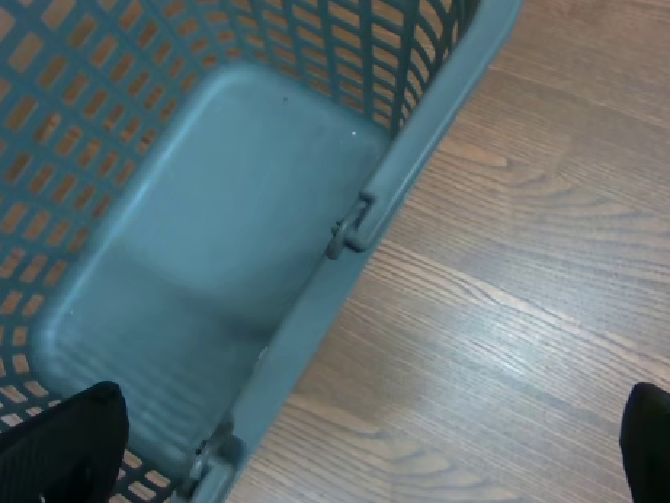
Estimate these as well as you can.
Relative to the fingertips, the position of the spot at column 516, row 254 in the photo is higher.
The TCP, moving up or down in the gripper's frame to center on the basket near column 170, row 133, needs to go 3.5 cm down.
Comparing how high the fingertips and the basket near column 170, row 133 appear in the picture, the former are lower.
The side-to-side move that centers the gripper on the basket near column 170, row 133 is 19.3 cm to the left.
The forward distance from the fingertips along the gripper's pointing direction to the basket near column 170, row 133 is 39.5 cm.
